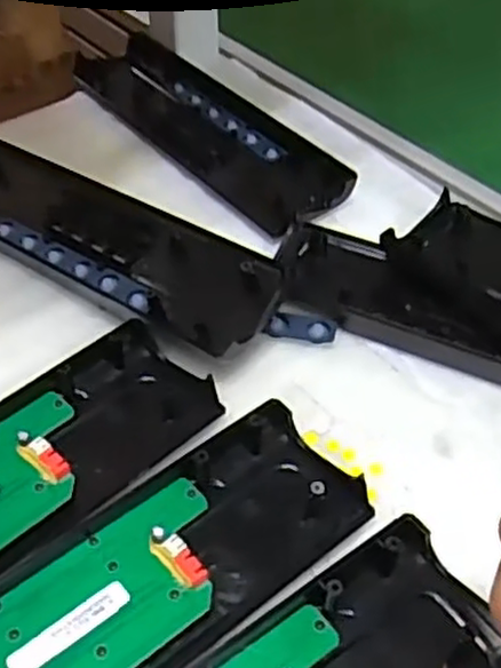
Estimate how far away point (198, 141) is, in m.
0.53
